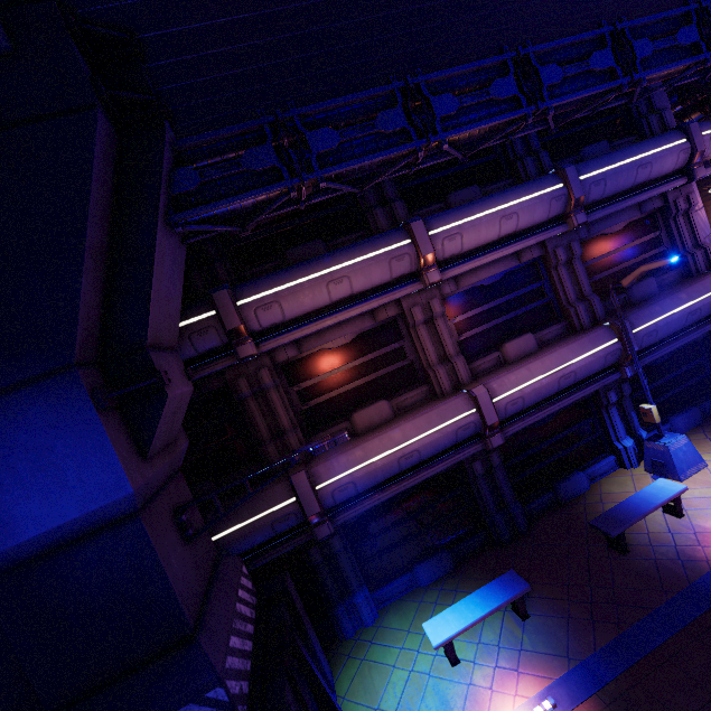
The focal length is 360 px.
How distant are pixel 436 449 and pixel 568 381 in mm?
4342

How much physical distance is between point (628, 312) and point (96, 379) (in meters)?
13.3

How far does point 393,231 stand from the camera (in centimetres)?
918

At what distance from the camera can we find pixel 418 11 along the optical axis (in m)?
7.09

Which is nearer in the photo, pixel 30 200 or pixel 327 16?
pixel 30 200

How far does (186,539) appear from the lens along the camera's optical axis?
239 inches

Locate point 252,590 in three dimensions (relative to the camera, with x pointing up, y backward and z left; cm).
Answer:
(-492, -749, 215)

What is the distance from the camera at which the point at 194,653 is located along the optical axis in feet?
16.4

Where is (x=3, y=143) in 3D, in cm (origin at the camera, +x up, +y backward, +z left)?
(259, -440, 431)

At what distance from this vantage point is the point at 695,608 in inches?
267

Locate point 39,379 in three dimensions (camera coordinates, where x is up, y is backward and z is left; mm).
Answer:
(-292, -4464, 3926)

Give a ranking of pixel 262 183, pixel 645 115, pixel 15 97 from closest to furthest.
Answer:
pixel 15 97 → pixel 262 183 → pixel 645 115

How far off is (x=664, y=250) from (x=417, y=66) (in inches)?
412

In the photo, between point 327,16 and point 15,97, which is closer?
point 15,97

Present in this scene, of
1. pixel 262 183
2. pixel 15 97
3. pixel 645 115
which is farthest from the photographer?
pixel 645 115

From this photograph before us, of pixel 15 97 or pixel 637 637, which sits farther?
pixel 637 637

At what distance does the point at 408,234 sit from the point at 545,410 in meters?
6.29

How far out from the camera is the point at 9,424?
4.37 metres

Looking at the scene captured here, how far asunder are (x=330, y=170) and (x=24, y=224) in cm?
438

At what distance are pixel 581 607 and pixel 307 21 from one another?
12.7m

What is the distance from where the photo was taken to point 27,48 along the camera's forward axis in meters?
4.47

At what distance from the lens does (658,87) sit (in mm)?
8558

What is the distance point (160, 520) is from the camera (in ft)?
18.1
